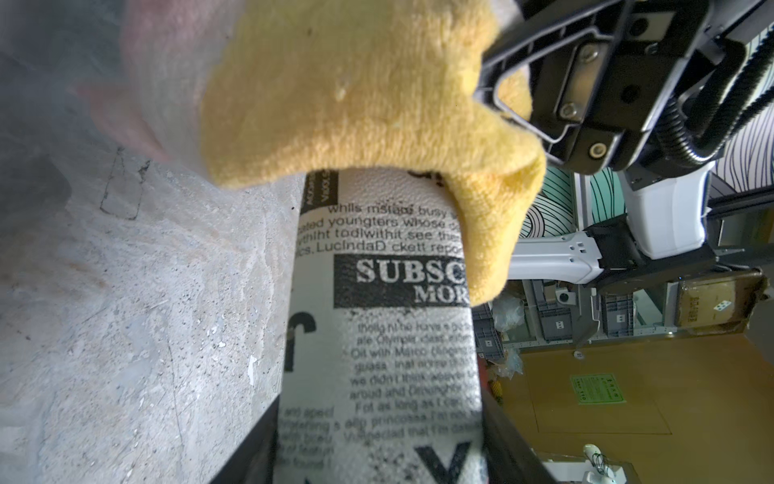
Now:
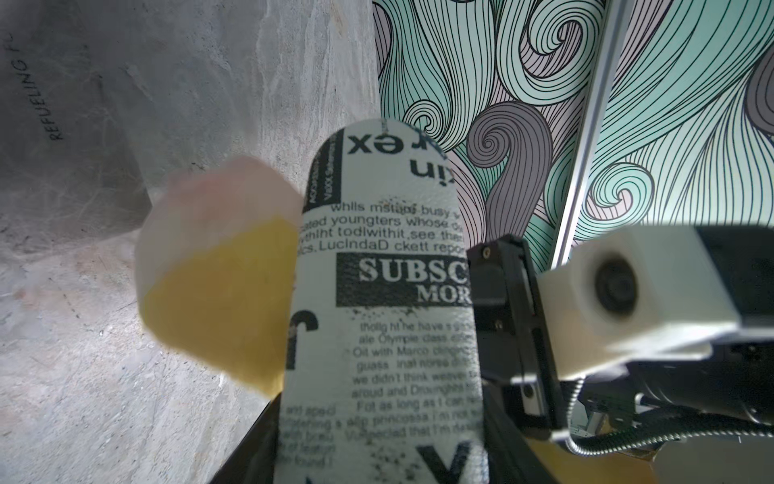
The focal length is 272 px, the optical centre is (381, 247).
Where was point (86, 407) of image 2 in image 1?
[85, 441]
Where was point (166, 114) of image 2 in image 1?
[64, 89]
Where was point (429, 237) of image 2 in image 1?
moved
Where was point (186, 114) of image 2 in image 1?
[91, 87]
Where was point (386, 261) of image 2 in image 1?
moved
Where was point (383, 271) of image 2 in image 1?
moved
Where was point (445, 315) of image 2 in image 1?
moved
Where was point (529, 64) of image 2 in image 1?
out of view
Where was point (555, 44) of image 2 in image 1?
out of view
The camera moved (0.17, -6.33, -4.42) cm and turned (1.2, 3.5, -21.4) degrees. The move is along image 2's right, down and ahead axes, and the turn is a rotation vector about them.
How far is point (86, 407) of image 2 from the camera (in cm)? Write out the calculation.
Same point in image 1: (85, 441)
Lens distortion: small, but non-square pixels can throw off triangulation
Depth ≈ 17.5 cm
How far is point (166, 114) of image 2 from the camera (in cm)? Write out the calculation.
Same point in image 1: (64, 89)
Lens distortion: small, but non-square pixels can throw off triangulation
Depth ≈ 20.5 cm
